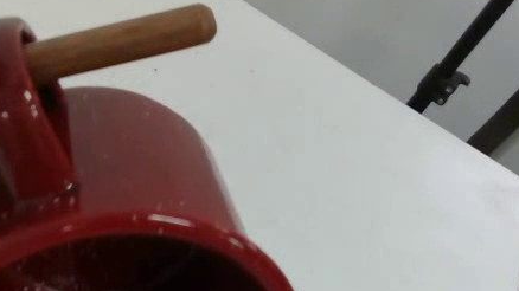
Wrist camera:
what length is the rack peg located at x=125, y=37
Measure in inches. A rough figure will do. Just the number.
2
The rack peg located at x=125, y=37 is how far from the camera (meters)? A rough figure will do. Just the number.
0.17
